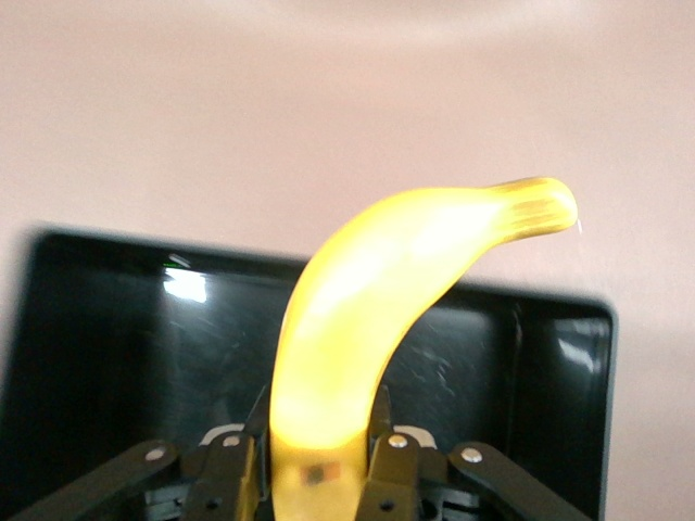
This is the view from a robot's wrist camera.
Input: At what distance from the camera does the point at [609, 224] appear?
Output: 33.5cm
Input: depth of the banana at [369, 327]
Output: 12.0cm
Input: Which of the two, the box at [109, 346] or the point at [124, 494], is further from the camera?
Output: the box at [109, 346]
